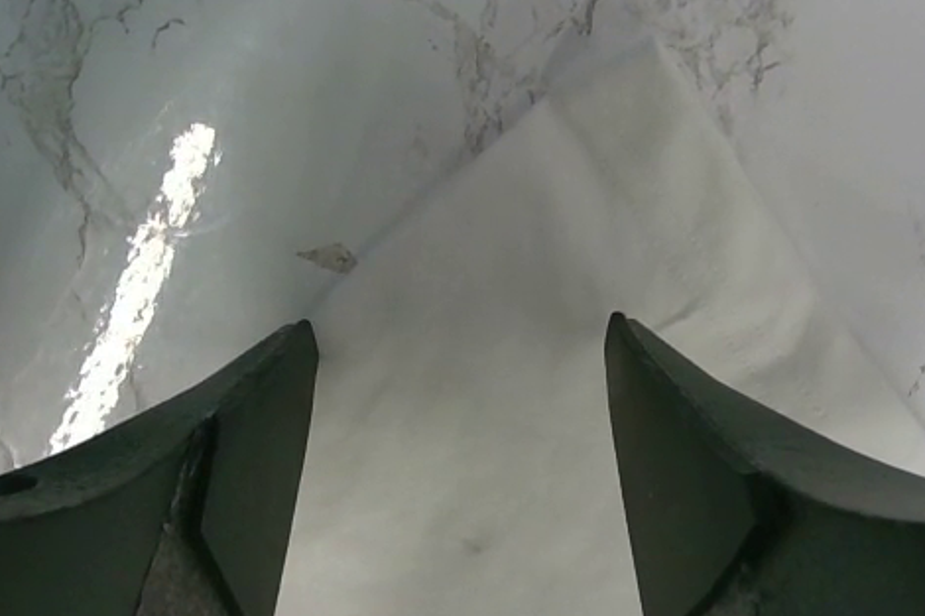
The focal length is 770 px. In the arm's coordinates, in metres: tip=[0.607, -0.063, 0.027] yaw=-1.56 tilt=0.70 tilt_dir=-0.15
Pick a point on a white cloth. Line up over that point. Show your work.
White cloth: at (461, 573)
Spot straight below the gripper: (452, 327)
Gap right in the image ≈ 0.001 m
Gap up in the image ≈ -0.058 m
Image right, in the arm's axes = (cos(yaw), sin(yaw)) = (cos(-1.56), sin(-1.56)) = (0.011, -1.000)
Image up, in the arm's axes = (-sin(yaw), cos(yaw)) = (1.000, 0.011)
Move = gap right × image right + gap up × image up = 0.001 × (0.011, -1.000) + (-0.058) × (1.000, 0.011) = (-0.058, -0.002) m
New position = tip + move = (0.607, -0.063) + (-0.058, -0.002) = (0.549, -0.065) m
Distance to move = √((-0.058)² + (-0.002)²) = 0.058 m
Lined up before moving (within 0.02 m)? 0.058 ≥ 0.02, so no
